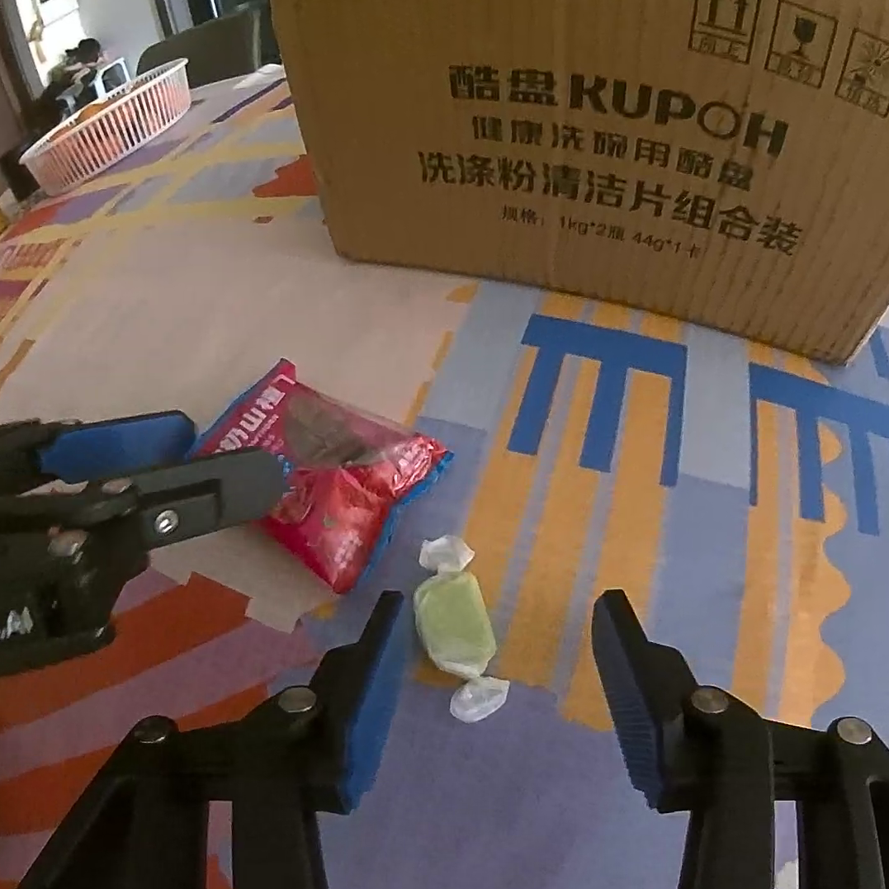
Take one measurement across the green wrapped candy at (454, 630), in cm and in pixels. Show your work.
True size ~ 1.9 cm
Edges: (419, 640), (491, 620)
Apparent size = sqrt((491 - 419)**2 + (640 - 620)**2) = 75 px
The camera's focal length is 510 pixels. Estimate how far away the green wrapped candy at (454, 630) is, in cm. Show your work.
Depth = focal length * true size / apparent size = 510 * 1.9 / 75 = 12.9 cm
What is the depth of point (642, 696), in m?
0.076
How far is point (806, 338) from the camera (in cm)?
16.8
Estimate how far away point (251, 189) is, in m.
0.272
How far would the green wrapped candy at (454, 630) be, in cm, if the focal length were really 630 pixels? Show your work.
Depth = focal length * true size / apparent size = 630 * 1.9 / 75 = 16.0 cm
